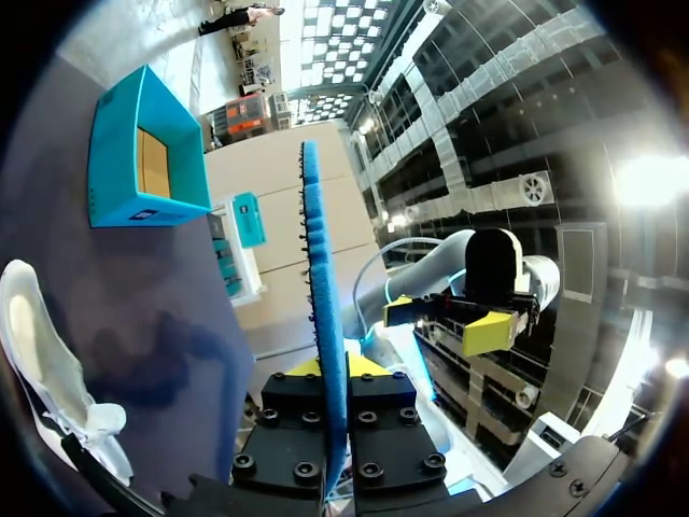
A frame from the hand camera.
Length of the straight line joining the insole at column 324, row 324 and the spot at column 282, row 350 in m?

2.24 metres

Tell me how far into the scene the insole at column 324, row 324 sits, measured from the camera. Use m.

0.08 metres

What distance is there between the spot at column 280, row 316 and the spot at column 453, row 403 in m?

6.60 metres

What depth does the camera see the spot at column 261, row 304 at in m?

2.09 metres

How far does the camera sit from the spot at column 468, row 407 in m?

4.91 metres

